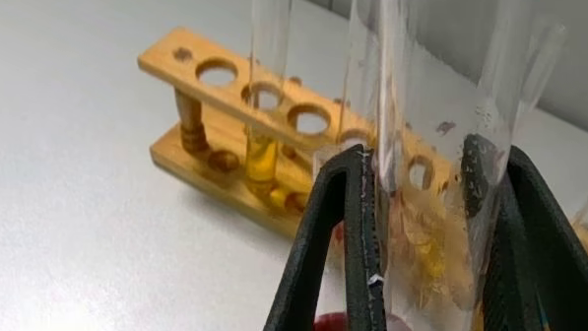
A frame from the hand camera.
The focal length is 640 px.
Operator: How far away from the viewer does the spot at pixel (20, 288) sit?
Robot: I'd say 36 centimeters.
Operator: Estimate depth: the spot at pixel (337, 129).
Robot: Depth: 33 centimeters.
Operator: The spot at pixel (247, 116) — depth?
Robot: 33 centimeters, roughly.
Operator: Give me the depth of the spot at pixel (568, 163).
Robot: Close to 45 centimeters.
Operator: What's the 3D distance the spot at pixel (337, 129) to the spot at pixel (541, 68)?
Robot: I get 12 centimeters.
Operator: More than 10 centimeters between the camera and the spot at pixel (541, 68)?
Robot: Yes.
